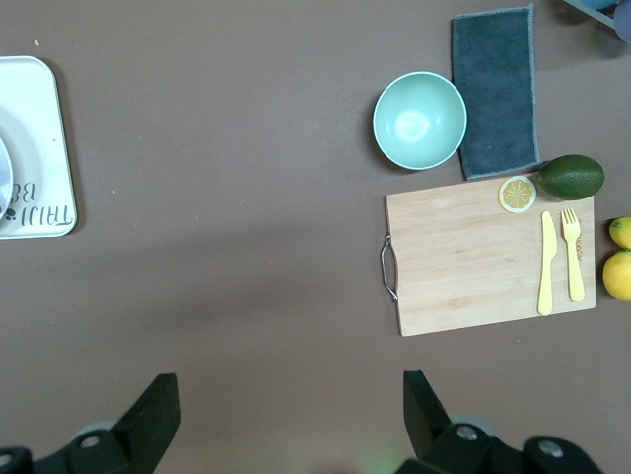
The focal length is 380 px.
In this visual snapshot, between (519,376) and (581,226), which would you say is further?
(519,376)

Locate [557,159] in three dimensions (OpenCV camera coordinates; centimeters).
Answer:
(35.0, -11.5, 55.2)

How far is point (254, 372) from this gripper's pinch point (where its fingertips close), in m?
0.518

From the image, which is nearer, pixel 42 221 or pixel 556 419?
pixel 42 221

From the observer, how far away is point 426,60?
1.875ft

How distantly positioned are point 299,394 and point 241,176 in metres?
0.379

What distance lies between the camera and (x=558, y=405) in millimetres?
666

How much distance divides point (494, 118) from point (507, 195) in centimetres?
11.9

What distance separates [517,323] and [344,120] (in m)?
0.441

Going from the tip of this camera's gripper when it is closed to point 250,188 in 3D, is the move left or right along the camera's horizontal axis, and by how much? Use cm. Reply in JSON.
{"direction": "left", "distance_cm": 9.3}

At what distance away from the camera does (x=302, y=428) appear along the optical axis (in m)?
0.662

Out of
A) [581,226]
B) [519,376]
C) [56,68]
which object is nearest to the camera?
[56,68]

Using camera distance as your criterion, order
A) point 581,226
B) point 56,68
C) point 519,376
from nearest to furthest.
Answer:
point 56,68 → point 581,226 → point 519,376

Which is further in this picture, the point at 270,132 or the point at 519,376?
the point at 519,376

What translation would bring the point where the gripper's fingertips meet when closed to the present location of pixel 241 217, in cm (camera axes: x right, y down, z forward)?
(-11.0, -9.3, 44.0)

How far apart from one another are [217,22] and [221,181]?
0.231 m

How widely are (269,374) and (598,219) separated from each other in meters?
0.601

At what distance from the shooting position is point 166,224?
602 millimetres

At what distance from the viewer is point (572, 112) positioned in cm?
58.8

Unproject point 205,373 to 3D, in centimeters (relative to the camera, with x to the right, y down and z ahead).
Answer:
(-19.0, 22.9, 64.3)

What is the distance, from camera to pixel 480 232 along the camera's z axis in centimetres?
60.6

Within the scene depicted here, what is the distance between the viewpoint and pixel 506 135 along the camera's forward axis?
23.17 inches

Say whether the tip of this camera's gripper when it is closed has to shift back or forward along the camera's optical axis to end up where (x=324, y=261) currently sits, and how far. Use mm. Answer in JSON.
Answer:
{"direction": "forward", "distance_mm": 454}

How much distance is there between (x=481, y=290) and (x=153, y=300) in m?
0.538

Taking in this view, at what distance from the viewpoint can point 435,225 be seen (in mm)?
603

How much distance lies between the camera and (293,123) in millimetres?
582

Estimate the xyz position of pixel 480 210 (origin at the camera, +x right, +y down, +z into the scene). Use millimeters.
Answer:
(257, -44, 601)
